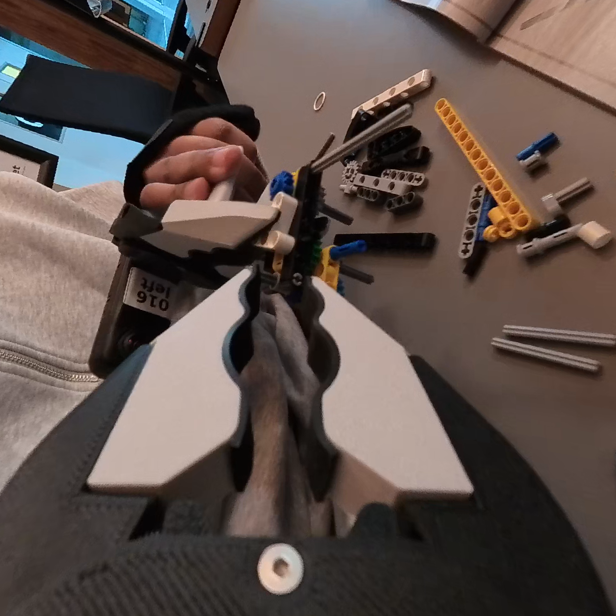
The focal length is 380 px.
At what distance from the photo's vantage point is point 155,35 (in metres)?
4.557

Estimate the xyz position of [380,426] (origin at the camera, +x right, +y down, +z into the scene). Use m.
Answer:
(0.014, 0.023, 0.075)

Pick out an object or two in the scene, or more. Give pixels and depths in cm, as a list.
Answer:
- table (443, 318): 20.5 cm

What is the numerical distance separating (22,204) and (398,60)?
0.330m

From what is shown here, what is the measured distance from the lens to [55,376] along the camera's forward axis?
254 millimetres

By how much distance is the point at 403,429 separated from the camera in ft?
0.246

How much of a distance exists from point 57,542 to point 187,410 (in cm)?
2.9

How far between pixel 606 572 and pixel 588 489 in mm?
25

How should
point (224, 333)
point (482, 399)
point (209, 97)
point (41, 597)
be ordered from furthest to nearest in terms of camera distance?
point (209, 97) → point (482, 399) → point (224, 333) → point (41, 597)

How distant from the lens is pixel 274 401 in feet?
0.825

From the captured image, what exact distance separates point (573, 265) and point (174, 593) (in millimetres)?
178

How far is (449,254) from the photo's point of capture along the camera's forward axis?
21.0 cm

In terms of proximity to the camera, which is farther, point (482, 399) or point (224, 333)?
point (482, 399)

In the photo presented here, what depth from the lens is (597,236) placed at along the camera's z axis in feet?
0.493

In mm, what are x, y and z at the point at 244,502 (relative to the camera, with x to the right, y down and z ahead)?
(-37, 112, 215)

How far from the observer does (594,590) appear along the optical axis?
0.178 feet

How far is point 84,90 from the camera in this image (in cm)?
113.2
